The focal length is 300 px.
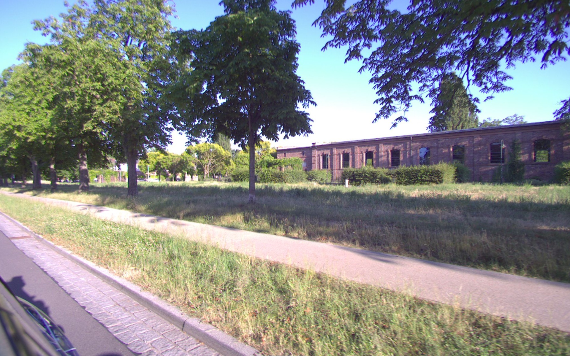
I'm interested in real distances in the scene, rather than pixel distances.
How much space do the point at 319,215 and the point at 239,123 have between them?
16.4ft

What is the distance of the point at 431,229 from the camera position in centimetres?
606

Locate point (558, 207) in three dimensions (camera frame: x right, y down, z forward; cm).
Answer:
(935, 101, 996)

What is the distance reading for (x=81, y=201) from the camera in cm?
1824

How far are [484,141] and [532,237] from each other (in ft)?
129

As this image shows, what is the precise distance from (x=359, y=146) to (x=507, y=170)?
65.1ft

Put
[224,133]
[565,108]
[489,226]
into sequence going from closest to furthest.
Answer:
[489,226]
[224,133]
[565,108]

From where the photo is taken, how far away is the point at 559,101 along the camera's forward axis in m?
30.9

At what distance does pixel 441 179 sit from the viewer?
2801 cm

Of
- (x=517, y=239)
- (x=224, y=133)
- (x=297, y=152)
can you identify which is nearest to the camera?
(x=517, y=239)

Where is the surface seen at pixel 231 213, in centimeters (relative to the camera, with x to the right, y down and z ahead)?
(-159, 116, 958)

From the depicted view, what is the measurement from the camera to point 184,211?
1113 centimetres

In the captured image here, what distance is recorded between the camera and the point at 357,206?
1140 cm

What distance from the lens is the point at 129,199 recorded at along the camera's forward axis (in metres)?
14.5

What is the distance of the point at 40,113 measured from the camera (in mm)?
23081

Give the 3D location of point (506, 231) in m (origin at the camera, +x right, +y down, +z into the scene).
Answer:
(4.31, 1.01, 5.64)

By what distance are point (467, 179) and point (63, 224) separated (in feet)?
123

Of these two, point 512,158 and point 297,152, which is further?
point 297,152

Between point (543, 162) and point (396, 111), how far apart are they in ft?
118

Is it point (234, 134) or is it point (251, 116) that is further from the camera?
point (234, 134)

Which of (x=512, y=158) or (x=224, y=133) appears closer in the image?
(x=224, y=133)

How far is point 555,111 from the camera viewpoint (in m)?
31.0

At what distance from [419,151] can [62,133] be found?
41.8 meters
